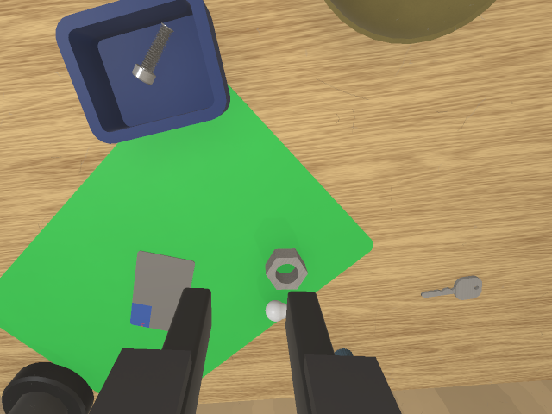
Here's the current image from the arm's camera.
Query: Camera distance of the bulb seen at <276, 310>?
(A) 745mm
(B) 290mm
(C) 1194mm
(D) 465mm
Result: (B)
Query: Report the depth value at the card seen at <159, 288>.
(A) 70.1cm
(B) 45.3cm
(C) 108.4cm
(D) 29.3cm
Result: (D)
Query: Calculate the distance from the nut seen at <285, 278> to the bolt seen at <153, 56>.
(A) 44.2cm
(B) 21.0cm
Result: (B)
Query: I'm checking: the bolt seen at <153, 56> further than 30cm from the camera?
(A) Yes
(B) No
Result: (B)
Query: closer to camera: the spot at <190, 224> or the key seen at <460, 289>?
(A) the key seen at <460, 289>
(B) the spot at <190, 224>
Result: (B)
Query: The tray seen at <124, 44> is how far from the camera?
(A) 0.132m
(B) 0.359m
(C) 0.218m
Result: (C)
